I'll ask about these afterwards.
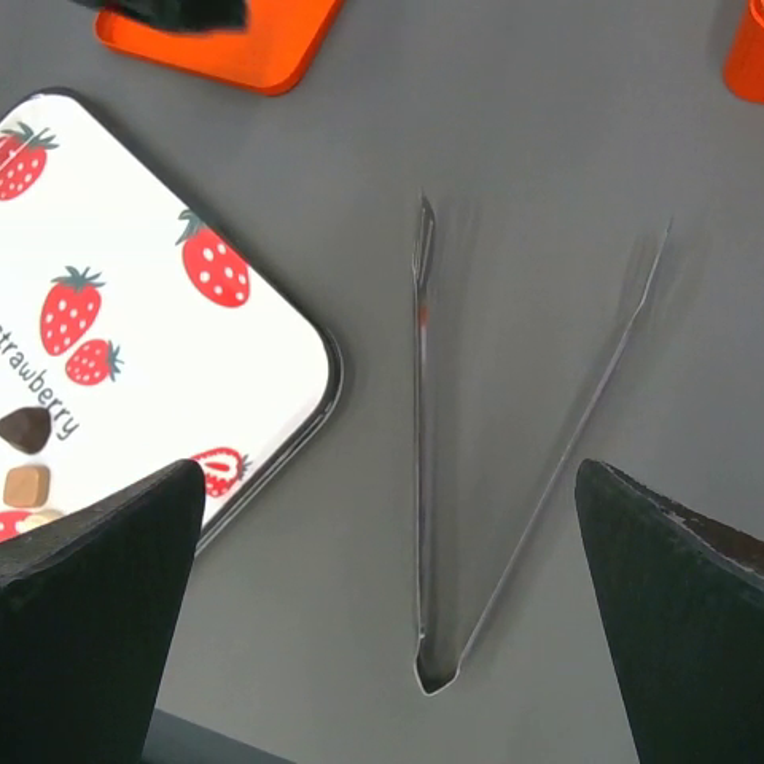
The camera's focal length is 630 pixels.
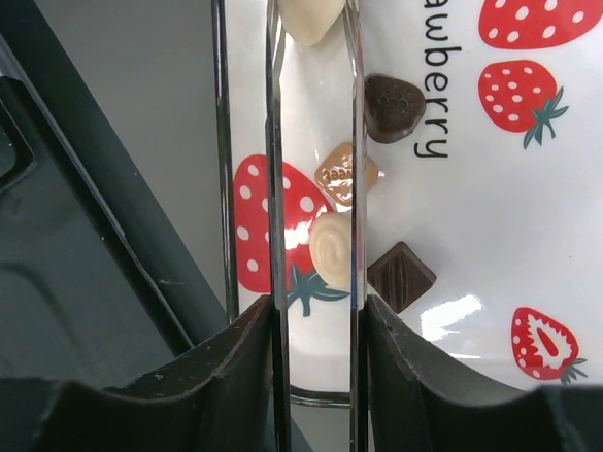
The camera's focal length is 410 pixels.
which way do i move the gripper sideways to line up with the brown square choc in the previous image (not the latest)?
left
